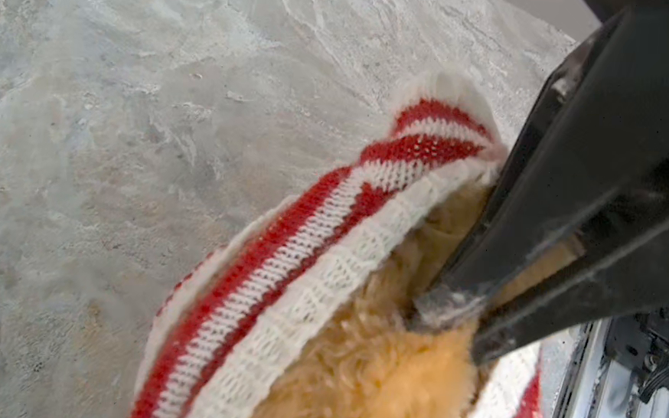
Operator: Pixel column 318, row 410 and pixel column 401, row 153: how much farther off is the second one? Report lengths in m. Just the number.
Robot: 0.028
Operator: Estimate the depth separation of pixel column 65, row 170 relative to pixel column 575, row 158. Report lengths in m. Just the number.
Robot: 0.344
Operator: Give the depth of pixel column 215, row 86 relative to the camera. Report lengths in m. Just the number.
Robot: 0.495
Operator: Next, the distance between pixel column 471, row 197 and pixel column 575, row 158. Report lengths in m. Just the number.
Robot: 0.042
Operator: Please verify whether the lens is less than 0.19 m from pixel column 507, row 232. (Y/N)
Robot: Y
